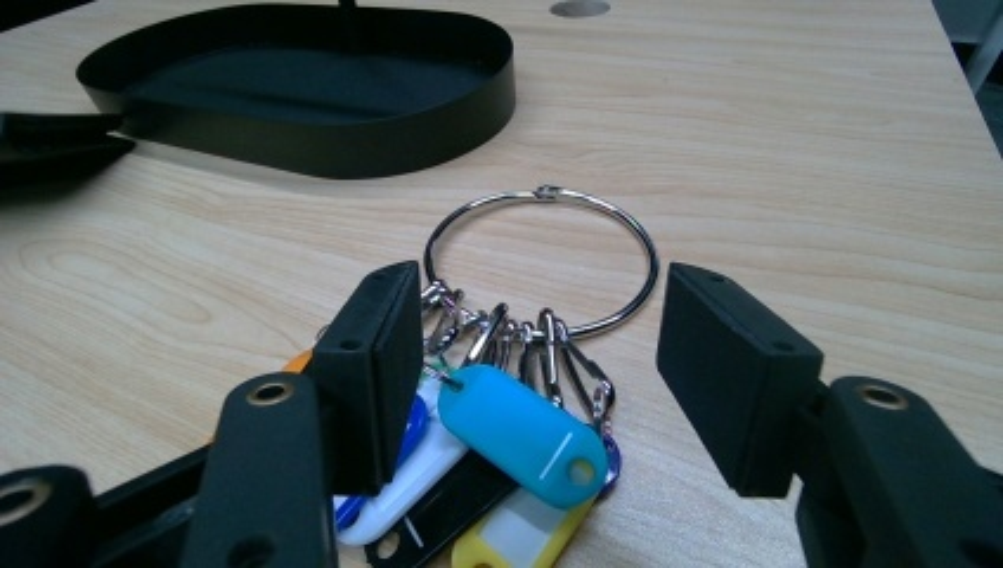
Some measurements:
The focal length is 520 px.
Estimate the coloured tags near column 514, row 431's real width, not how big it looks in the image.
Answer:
Roughly 21 mm.
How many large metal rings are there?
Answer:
There is one large metal ring.
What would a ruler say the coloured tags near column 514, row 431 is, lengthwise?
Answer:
Roughly 46 mm.
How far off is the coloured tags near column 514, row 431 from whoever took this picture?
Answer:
Roughly 129 mm.
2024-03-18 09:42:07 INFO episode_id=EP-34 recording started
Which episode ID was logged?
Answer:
The logged episode ID is EP-34.
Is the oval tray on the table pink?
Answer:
No, the tray is black.
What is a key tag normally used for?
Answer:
It is used to label keys so they can be told apart.
